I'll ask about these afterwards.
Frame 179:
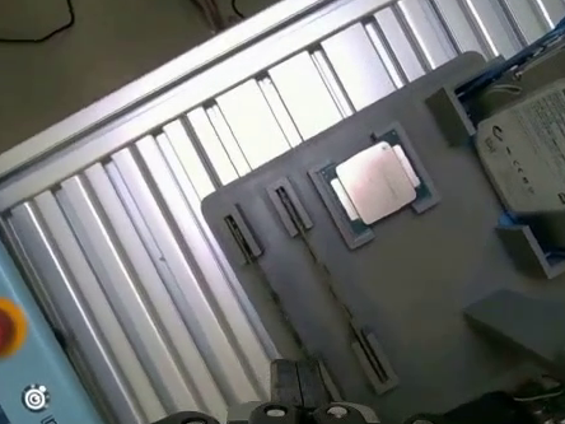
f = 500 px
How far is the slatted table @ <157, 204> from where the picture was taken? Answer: 34.0 cm.
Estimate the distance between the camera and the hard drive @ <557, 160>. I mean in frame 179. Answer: 24.5 cm.
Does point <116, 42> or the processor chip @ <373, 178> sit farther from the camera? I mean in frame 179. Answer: Point <116, 42>.
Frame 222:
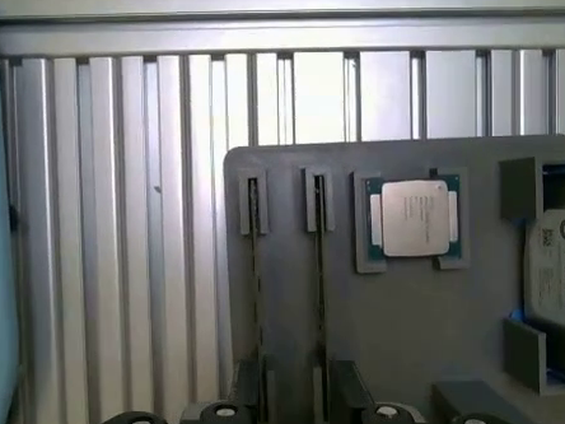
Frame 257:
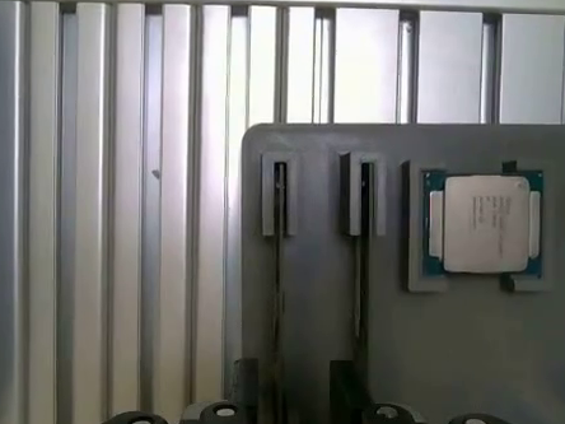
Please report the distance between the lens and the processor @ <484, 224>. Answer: 22.2 cm.
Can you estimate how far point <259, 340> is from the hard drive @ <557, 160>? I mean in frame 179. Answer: 20.7 cm.
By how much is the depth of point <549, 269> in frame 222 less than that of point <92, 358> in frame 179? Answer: 6.6 cm.
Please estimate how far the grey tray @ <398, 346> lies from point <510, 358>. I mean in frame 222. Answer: 6.4 cm.
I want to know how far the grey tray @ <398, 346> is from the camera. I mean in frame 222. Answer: 29.8 cm.
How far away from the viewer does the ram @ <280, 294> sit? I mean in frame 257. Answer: 21.9 cm.
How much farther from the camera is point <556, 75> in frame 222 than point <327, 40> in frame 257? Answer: 7.1 cm.
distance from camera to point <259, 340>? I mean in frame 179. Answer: 33.8 cm.
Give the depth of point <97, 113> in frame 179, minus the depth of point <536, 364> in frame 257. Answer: 10.0 cm.
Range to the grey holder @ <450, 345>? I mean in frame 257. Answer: 23.5 cm.
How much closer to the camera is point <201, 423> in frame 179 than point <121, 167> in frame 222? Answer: 19.8 cm.
